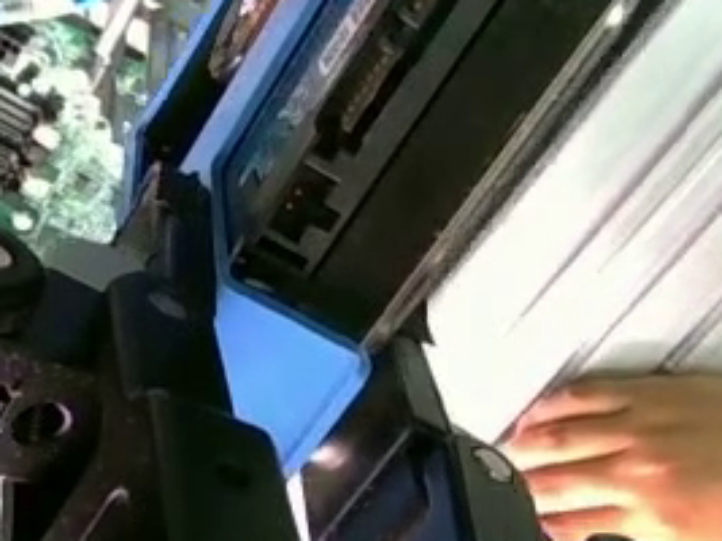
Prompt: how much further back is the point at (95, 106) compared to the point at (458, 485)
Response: 28.5 cm

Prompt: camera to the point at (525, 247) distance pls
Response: 48.3 cm

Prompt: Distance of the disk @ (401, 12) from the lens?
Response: 13.4 cm

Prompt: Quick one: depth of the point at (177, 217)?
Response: 14.0 cm

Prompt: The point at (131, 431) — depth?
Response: 9.4 cm

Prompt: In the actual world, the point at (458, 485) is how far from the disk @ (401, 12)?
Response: 5.7 cm

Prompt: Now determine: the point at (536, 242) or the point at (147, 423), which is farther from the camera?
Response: the point at (536, 242)

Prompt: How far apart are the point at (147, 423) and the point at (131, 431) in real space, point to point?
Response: 0.4 cm

